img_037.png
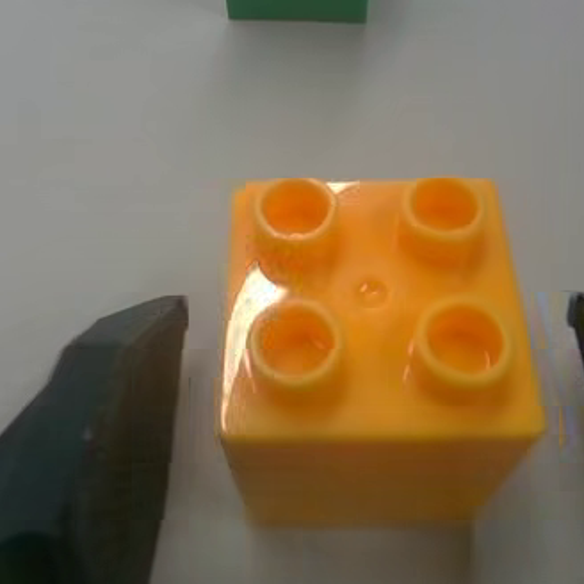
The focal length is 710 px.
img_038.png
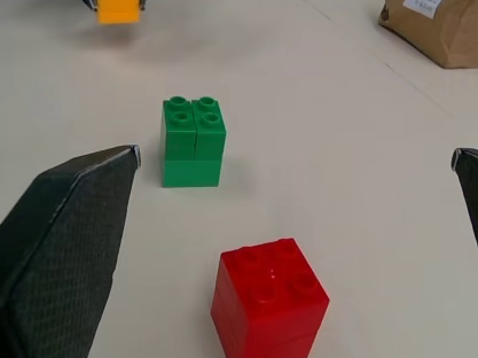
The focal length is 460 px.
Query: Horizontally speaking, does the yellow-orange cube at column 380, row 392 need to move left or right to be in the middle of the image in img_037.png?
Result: left
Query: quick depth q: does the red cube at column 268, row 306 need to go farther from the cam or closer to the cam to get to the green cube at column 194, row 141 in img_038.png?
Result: farther
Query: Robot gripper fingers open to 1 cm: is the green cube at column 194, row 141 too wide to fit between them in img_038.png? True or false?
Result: True
